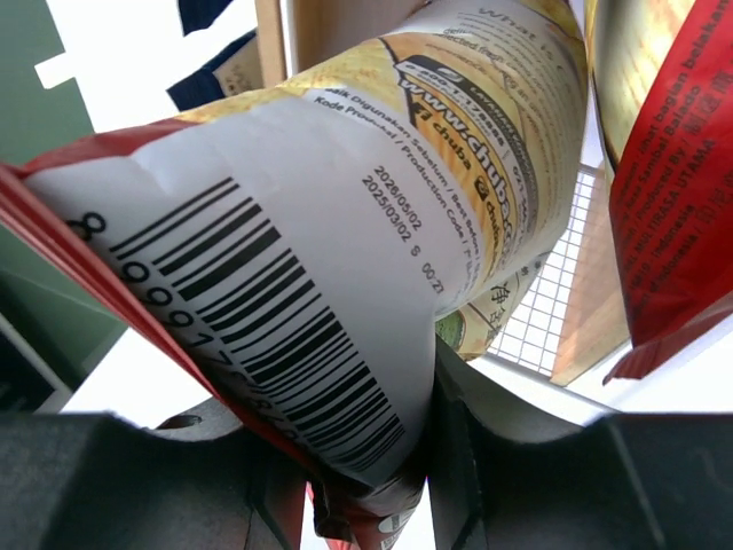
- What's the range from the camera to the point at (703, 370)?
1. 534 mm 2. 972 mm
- 1.
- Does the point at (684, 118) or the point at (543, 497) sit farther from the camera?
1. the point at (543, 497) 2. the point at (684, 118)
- 2.
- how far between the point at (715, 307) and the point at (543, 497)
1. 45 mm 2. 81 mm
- 2.
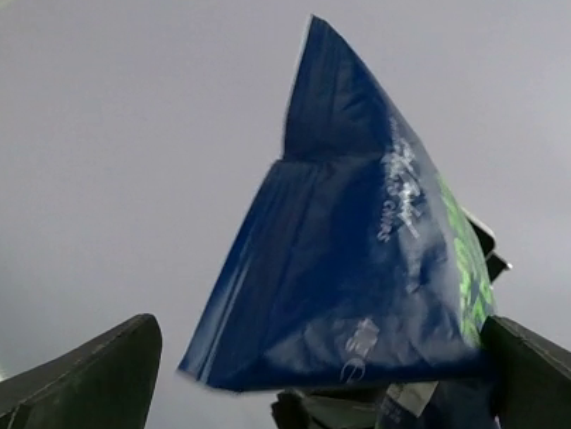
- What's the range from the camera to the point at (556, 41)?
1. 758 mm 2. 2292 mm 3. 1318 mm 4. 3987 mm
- 1.
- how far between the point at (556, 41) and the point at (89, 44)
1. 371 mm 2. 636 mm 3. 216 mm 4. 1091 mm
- 2.
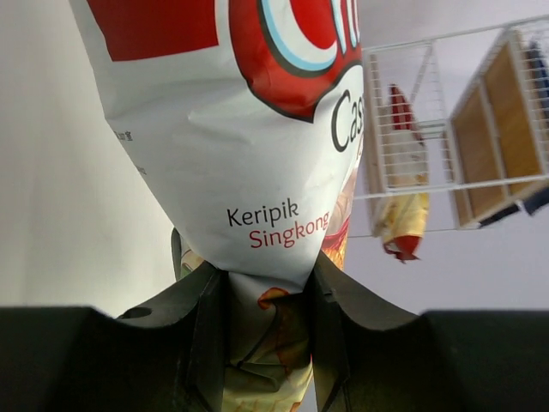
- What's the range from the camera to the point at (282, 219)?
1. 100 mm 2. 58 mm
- 1.
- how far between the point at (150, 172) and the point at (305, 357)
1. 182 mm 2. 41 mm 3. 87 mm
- 3.
